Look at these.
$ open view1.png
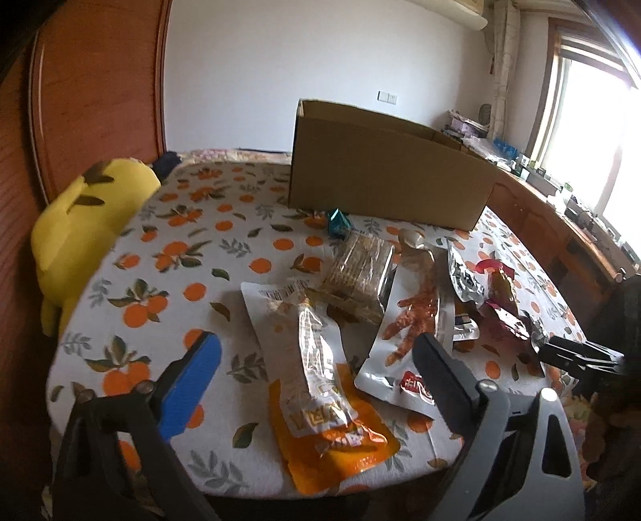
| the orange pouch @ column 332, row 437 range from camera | 4.4 inches. |
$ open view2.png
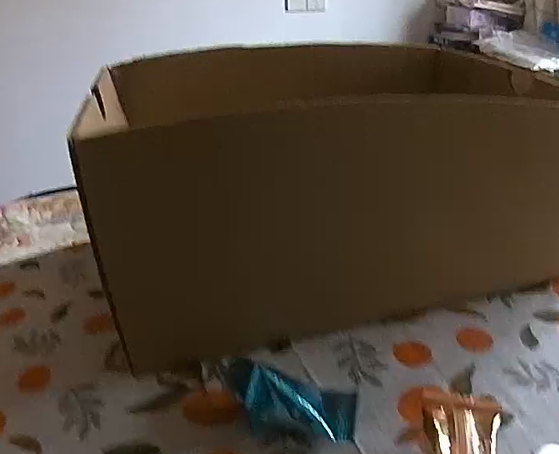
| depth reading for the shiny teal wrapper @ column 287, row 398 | 7.3 inches. |
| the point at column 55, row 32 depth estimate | 64.2 inches. |
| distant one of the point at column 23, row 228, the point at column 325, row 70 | The point at column 23, row 228. |
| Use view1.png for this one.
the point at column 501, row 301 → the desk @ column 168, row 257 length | 13.6 inches. |
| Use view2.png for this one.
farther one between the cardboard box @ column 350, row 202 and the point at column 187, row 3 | The point at column 187, row 3. |
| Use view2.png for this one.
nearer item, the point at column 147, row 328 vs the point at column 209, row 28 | The point at column 147, row 328. |
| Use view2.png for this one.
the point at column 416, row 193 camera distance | 8.7 inches. |
